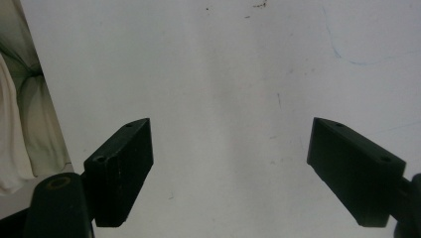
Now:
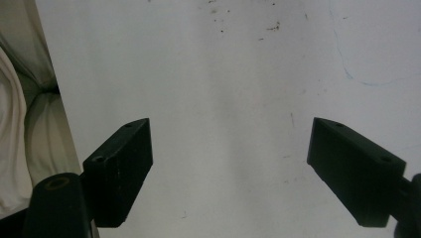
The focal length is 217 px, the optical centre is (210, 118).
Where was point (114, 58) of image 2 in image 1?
[98, 38]
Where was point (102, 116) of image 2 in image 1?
[90, 99]
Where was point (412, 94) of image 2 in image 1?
[400, 73]
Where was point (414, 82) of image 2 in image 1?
[403, 61]
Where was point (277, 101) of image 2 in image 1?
[264, 81]
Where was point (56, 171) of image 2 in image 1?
[54, 152]
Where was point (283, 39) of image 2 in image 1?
[270, 16]
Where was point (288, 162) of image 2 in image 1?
[274, 141]
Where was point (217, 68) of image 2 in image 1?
[203, 48]
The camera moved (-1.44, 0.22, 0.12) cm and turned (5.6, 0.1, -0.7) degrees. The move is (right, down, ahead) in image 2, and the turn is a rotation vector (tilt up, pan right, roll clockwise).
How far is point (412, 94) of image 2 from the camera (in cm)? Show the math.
Match in image 1: (400, 73)
Lens distortion: small
Without the rotation = (400, 73) rotated by (-5.6, -0.1, 0.7) degrees = (397, 97)
Shift in x = 397 - 412 = -15 px
Pixels from centre = 397 - 210 = 187 px
Depth = (focal length * move right - pixels from centre * move ahead) / shift = (217 * (-1.44) - 187 * 0.12) / (-15) = (-312.48 - 22.44) / (-15) = -334.92 / (-15) = 22.3 cm
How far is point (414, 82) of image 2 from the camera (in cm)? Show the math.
Match in image 1: (403, 61)
Lens distortion: small
Without the rotation = (403, 61) rotated by (-5.6, -0.1, 0.7) degrees = (399, 86)
Shift in x = 399 - 414 = -15 px
Pixels from centre = 399 - 210 = 189 px
Depth = (focal length * move right - pixels from centre * move ahead) / shift = (217 * (-1.44) - 189 * 0.12) / (-15) = (-312.48 - 22.68) / (-15) = -335.16 / (-15) = 22.3 cm
